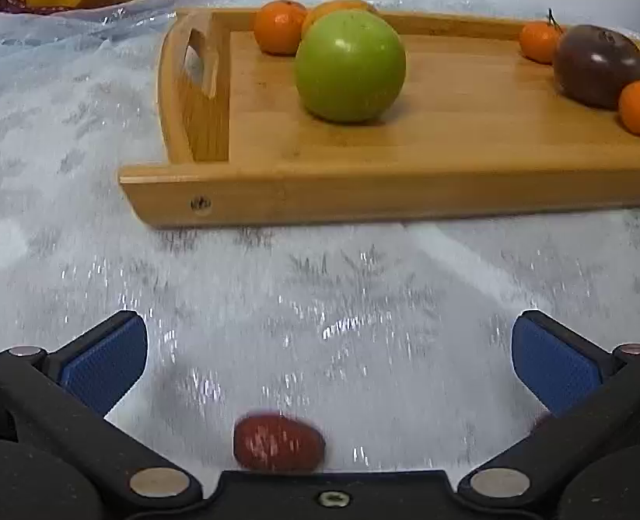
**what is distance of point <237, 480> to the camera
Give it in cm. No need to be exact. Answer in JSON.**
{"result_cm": 7}

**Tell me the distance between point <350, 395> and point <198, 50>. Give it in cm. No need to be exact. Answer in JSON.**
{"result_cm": 26}

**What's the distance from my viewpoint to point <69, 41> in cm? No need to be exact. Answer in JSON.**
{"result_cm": 40}

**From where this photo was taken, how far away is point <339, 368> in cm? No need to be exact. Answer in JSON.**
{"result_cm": 19}

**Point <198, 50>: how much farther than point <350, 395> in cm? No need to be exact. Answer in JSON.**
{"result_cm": 17}

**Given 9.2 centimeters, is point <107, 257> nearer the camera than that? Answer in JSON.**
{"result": false}

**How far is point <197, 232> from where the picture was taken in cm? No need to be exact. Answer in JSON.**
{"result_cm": 24}

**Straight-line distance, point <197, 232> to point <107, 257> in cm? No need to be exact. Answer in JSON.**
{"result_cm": 4}

